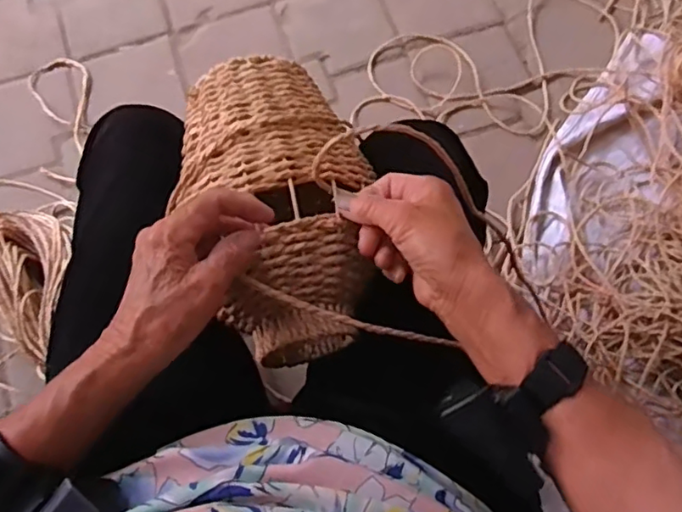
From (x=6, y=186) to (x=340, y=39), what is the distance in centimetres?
66.6

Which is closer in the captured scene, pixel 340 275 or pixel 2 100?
pixel 340 275

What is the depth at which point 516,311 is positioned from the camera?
0.362 meters

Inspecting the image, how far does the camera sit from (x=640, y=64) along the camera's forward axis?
1.100 meters

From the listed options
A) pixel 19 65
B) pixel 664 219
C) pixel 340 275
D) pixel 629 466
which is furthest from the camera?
pixel 19 65

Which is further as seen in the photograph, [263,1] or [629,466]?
[263,1]

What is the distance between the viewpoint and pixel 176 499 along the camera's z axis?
31.0 cm

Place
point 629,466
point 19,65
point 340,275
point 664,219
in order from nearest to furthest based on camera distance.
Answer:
point 629,466
point 340,275
point 664,219
point 19,65

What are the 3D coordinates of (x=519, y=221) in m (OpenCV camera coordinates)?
(0.306, -0.059, 0.983)

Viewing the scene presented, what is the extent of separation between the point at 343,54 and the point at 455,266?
81.9 cm

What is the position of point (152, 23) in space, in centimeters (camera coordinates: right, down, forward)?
(-37.2, -45.9, 113.2)

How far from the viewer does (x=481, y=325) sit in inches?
14.49

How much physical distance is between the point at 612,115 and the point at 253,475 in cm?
96.4

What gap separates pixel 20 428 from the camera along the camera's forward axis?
0.329 m

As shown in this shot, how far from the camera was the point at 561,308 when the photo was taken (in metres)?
0.927

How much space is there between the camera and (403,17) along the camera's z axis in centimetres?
110.7

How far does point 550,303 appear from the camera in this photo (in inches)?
36.61

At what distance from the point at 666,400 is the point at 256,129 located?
0.772m

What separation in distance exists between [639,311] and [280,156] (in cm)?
70.7

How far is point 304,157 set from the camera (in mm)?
430

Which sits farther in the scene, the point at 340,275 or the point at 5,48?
the point at 5,48

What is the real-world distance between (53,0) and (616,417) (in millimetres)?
1251

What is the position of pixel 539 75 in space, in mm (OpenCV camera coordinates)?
(377, -343, 1094)
